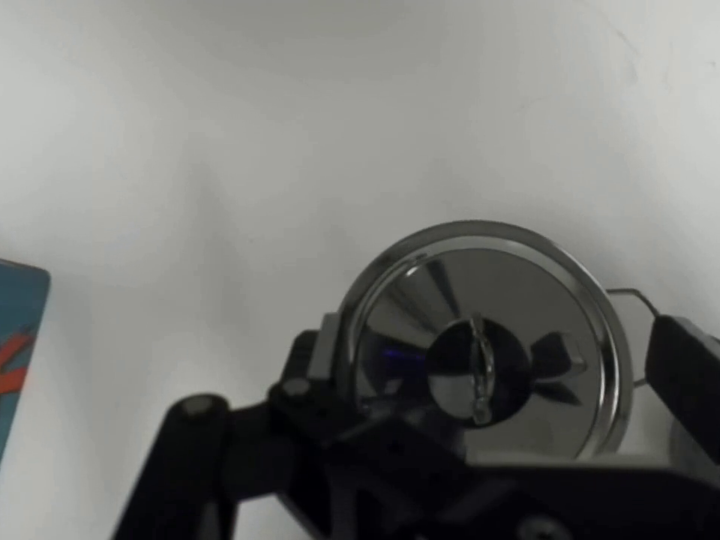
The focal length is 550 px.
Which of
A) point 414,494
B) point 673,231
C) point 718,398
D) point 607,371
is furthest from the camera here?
point 673,231

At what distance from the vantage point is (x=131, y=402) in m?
0.249

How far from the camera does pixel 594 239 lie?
24.7 cm

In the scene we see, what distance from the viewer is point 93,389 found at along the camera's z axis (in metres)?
0.250

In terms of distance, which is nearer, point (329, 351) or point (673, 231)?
point (329, 351)

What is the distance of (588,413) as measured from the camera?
0.173 m

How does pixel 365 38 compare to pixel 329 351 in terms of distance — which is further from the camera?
pixel 365 38

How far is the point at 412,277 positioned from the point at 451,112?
0.347 feet

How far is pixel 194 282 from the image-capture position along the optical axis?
0.253 meters

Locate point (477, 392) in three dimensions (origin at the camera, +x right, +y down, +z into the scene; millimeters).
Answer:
(39, 41, 180)

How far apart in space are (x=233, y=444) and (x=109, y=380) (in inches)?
6.70

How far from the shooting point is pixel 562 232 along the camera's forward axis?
248mm

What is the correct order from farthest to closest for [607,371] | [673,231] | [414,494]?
[673,231] > [607,371] > [414,494]

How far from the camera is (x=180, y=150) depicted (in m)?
0.260

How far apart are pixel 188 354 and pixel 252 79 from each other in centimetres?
13.0

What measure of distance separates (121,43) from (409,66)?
136mm

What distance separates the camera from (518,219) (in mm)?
249

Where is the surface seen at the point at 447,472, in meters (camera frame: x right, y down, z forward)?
(0.014, 0.032, 0.085)

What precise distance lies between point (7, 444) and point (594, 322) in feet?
0.813

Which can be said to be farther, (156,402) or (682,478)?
(156,402)

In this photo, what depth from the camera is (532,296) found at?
0.595 feet

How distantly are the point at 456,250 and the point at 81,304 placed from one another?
173 mm

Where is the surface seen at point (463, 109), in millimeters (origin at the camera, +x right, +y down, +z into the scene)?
(49, -75, 256)
